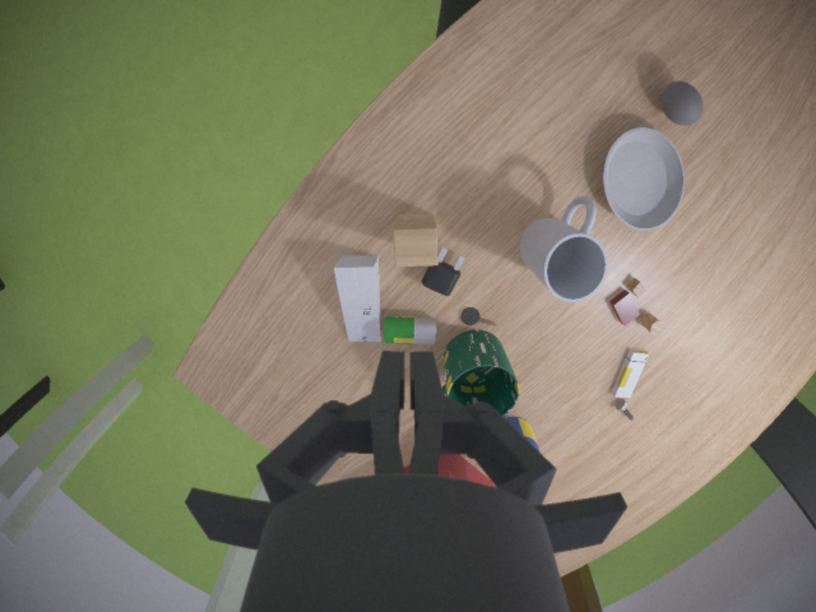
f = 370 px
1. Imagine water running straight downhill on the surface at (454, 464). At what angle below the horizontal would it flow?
90 degrees.
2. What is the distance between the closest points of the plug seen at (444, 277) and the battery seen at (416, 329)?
3.3 centimetres.
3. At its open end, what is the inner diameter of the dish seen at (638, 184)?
12.0 centimetres.
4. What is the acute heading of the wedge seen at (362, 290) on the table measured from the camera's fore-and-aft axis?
4 degrees.
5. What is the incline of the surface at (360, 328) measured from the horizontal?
23 degrees.
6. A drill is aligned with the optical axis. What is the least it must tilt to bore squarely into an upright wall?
67 degrees.
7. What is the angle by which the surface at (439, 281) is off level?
1 degree.
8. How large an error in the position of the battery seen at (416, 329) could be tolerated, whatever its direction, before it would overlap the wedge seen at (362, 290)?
0.6 centimetres.
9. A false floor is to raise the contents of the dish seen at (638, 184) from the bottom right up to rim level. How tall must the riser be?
1.9 centimetres.
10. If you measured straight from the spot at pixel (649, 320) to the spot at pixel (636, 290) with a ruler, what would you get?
5.6 centimetres.
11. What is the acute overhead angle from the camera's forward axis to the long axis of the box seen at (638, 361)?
3 degrees.
